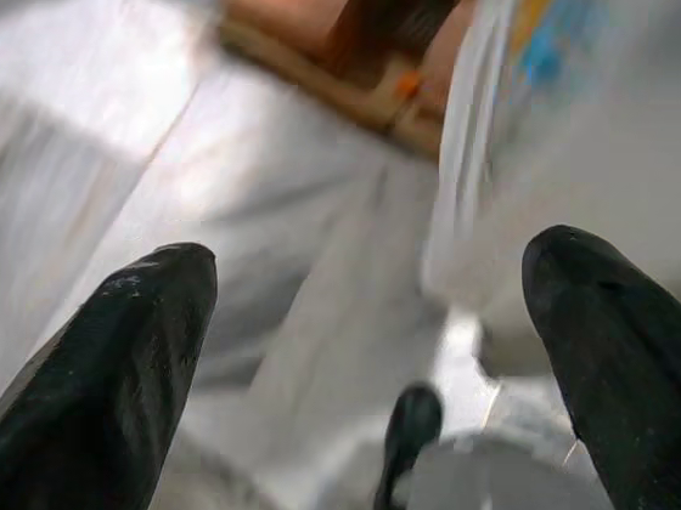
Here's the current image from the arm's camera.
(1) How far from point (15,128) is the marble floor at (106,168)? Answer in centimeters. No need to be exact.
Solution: 18 cm
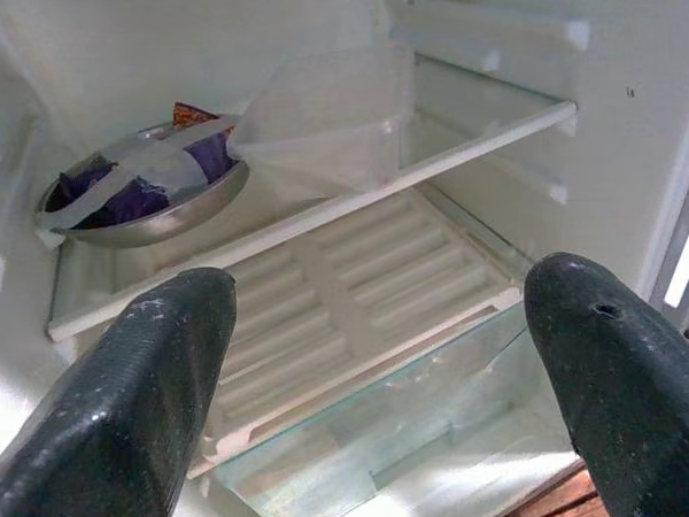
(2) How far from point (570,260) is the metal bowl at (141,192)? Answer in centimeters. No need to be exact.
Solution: 29 cm
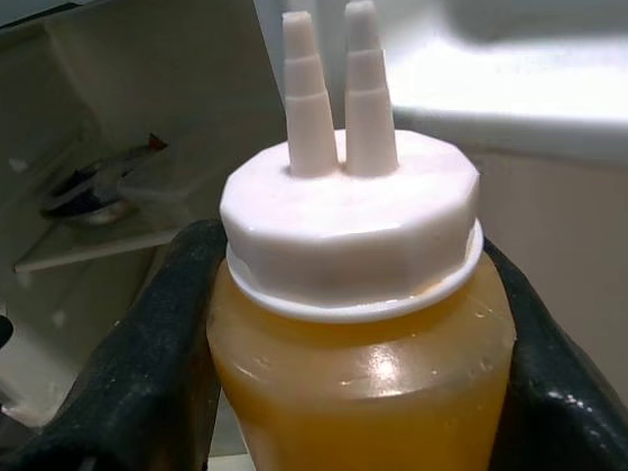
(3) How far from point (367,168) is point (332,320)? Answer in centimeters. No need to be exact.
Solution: 2 cm
